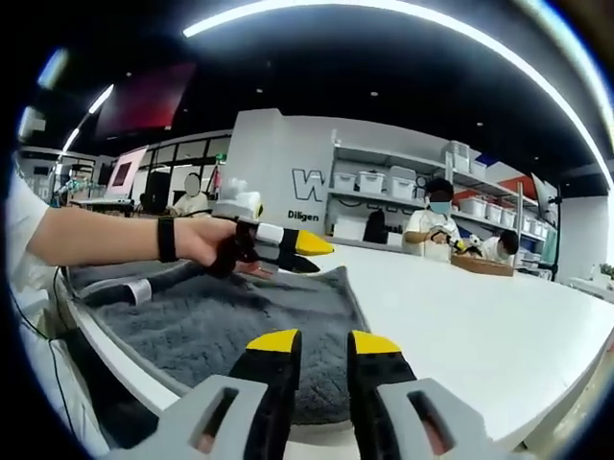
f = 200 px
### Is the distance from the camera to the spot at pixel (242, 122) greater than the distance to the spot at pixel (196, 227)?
Yes

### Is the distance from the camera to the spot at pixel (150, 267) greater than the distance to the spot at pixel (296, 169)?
No

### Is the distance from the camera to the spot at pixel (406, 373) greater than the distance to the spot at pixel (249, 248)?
No

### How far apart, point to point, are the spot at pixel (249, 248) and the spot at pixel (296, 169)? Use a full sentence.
As the crow flies, the spot at pixel (249, 248) to the spot at pixel (296, 169) is 2.795 metres.

